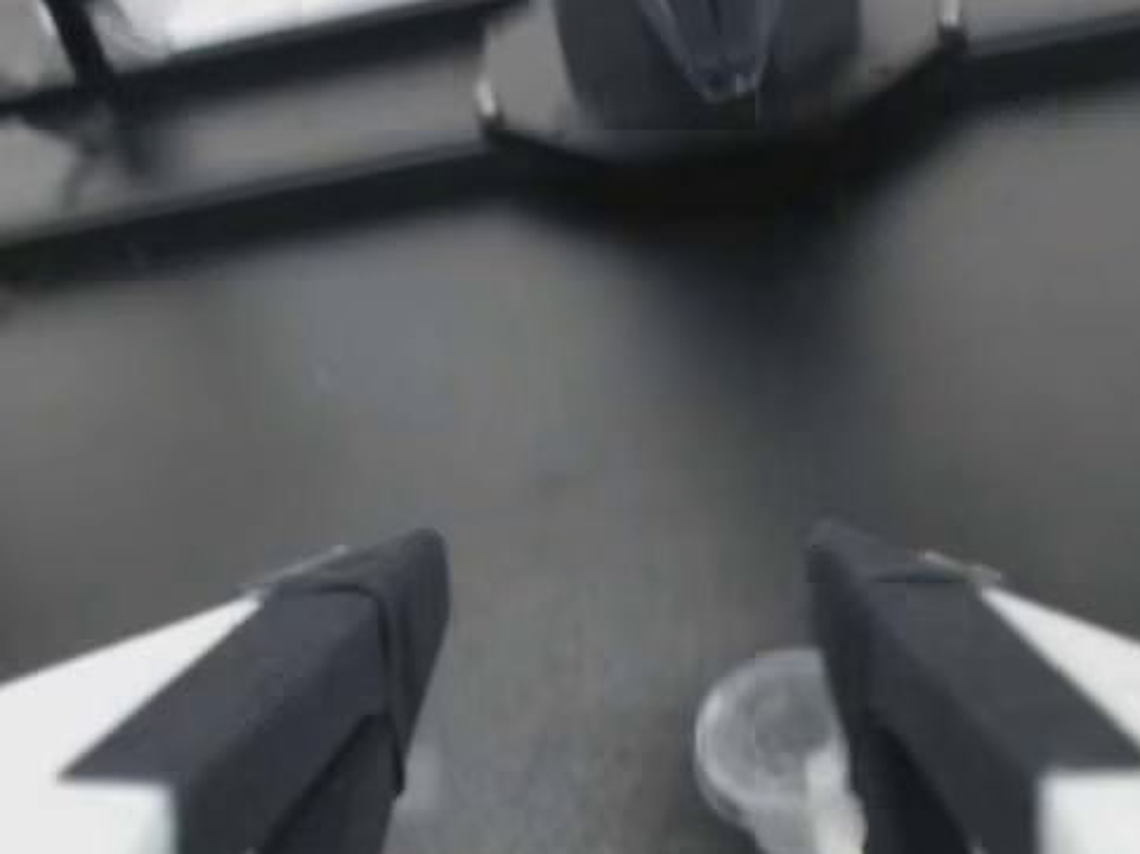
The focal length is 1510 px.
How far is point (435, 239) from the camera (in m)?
0.618
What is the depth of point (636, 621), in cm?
41.4
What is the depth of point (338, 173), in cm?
65.5
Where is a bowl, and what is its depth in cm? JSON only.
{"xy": [768, 737], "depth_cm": 33.0}
